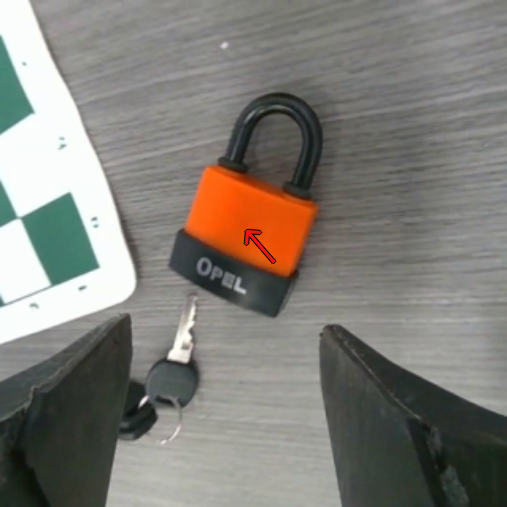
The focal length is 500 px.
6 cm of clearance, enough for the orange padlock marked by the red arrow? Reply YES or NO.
YES
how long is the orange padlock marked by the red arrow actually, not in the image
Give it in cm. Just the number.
7.2
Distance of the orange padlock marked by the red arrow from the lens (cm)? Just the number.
17.0
